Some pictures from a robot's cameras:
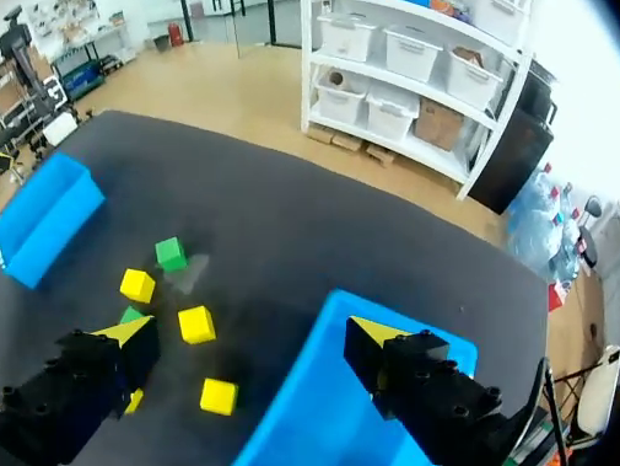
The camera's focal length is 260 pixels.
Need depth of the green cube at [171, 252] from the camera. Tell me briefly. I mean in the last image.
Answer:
Looks like 0.28 metres.
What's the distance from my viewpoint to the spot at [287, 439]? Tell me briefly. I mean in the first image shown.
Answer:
Estimated at 0.20 metres.
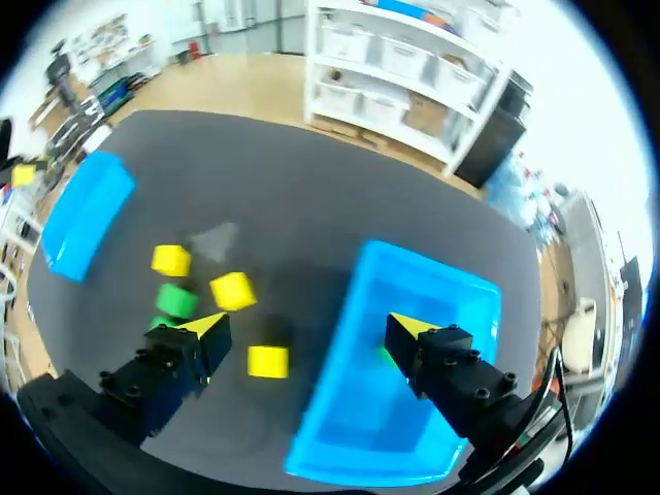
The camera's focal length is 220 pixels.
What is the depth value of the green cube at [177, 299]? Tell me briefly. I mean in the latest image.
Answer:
Estimated at 0.20 metres.
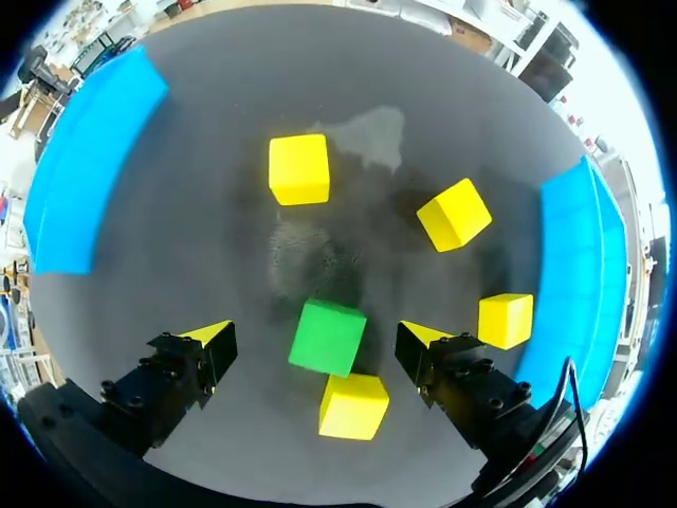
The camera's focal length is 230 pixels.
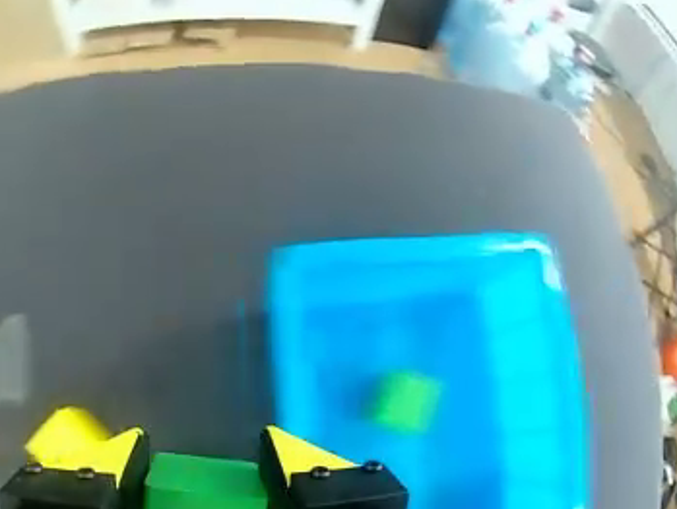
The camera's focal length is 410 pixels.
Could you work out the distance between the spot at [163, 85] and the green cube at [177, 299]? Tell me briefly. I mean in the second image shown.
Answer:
It comes to 3.63 metres.
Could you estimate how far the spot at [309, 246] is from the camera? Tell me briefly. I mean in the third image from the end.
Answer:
Roughly 0.26 metres from the viewpoint.
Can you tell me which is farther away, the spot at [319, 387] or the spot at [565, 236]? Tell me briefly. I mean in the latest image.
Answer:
the spot at [565, 236]
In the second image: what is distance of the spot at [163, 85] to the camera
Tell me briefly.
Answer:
1.97 metres, roughly.
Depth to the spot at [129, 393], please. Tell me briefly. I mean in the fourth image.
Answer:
Close to 0.20 metres.
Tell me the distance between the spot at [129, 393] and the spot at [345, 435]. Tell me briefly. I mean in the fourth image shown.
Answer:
Somewhere around 0.13 metres.
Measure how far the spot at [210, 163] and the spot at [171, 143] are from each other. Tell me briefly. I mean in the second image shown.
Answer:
roughly 0.14 metres
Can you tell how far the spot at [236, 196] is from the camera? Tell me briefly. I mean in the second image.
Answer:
About 0.29 metres.
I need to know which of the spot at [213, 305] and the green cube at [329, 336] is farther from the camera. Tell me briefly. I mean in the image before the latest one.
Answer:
My answer is the spot at [213, 305].
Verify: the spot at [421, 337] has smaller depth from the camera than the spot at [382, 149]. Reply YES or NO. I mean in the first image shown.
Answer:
YES
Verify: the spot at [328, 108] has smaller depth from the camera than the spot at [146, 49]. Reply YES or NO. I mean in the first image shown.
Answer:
YES
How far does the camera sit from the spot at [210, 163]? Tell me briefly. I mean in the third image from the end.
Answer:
Roughly 0.31 metres.
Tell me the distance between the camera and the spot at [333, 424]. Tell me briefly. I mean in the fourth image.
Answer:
Maybe 0.22 metres.
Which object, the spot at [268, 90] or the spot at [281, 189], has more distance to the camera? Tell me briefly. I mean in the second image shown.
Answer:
The spot at [268, 90] is the farther one.
